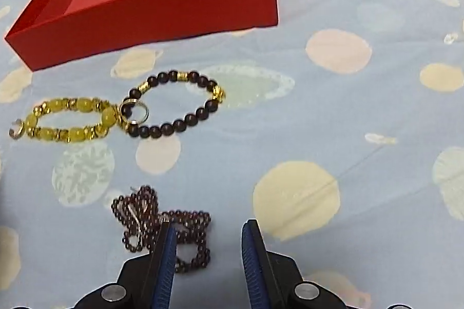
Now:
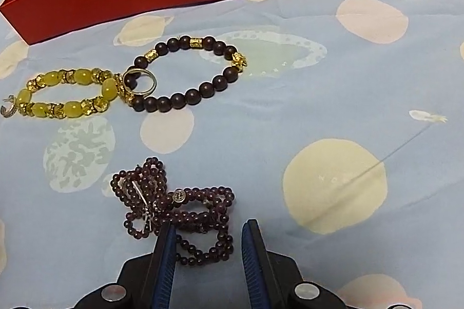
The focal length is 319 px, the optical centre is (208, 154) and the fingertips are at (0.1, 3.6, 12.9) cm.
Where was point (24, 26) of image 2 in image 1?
[28, 55]
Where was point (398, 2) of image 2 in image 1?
[365, 33]
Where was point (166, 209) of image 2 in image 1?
[155, 229]
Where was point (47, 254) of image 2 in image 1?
[57, 261]
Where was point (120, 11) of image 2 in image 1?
[115, 44]
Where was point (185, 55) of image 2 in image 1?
[172, 87]
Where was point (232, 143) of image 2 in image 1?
[212, 167]
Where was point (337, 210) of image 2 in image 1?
[296, 220]
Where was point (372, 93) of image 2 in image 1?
[333, 120]
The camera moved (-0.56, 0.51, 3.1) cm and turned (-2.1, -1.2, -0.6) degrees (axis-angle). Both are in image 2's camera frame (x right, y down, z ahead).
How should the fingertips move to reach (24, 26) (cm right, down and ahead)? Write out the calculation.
In image 1: (28, 55)
Lens distortion: too large to triangulate
Depth by eye ~ 22.4 cm
Right of the camera ~ -15.7 cm
Down from the camera ~ -10.9 cm
From the fingertips = (right, down, depth) - fingertips = (-15.7, -10.9, 22.4) - (0.1, 3.6, 12.9) = (-15.8, -14.5, 9.5) cm
Between the fingers? no
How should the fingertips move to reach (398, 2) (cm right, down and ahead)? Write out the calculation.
In image 1: (365, 33)
Lens distortion: too large to triangulate
Depth by eye ~ 16.9 cm
Right of the camera ~ 12.8 cm
Down from the camera ~ -10.2 cm
From the fingertips = (right, down, depth) - fingertips = (12.8, -10.2, 16.9) - (0.1, 3.6, 12.9) = (12.7, -13.8, 4.0) cm
Between the fingers? no
